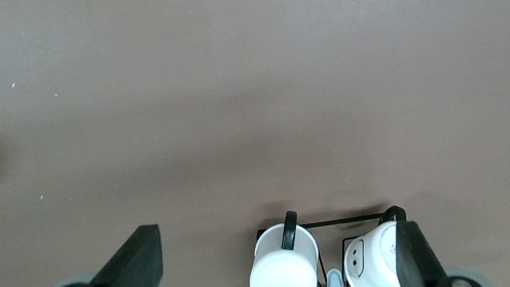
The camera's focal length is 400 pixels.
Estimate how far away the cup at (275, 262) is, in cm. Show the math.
True span ≈ 8.2 cm
Endpoints: (253, 262), (316, 264)
Span in pixels = √((316 - 253)² + (264 - 262)²) = 63 px
Depth = focal length × true span / span in pixels = 400 × 8.2 / 63 = 52.1 cm
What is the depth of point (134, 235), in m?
0.139
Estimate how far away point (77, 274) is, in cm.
66.0
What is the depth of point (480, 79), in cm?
62.3
